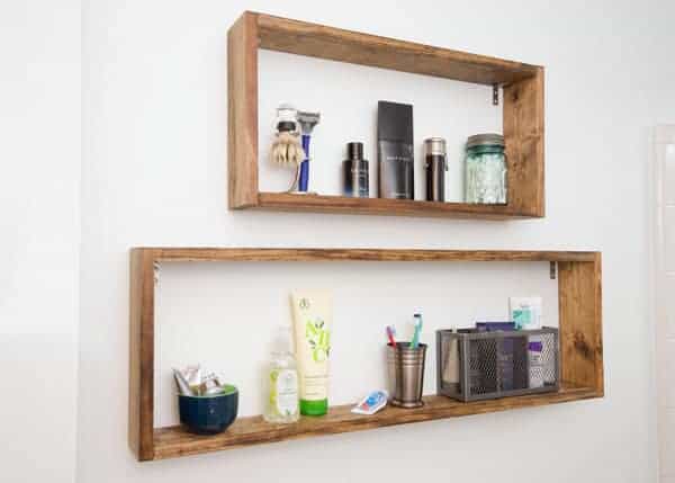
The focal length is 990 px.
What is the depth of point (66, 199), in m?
1.36
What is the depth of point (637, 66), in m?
2.06
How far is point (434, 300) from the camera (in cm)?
177.5
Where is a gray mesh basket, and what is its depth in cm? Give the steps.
Location: (496, 363)
Edges: (437, 366), (558, 360)
Span in the image = √((558 − 437)² + (366 − 360)²) = 121 px
Real span ≈ 21.4 cm
Distance = focal length × real span ÷ span in the image = 990 × 21.4 ÷ 121 = 175.1 cm
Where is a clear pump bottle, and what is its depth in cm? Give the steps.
Location: (282, 382)
Edges: (281, 422), (284, 328)
Span in the image = √((284 − 281)² + (422 − 328)²) = 94 px
Real span ≈ 14.9 cm
Distance = focal length × real span ÷ span in the image = 990 × 14.9 ÷ 94 = 156.9 cm
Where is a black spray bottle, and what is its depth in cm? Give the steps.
Location: (395, 151)
Edges: (393, 103), (397, 198)
Span in the image = √((397 − 393)² + (198 − 103)²) = 95 px
Real span ≈ 16.4 cm
Distance = focal length × real span ÷ span in the image = 990 × 16.4 ÷ 95 = 170.9 cm
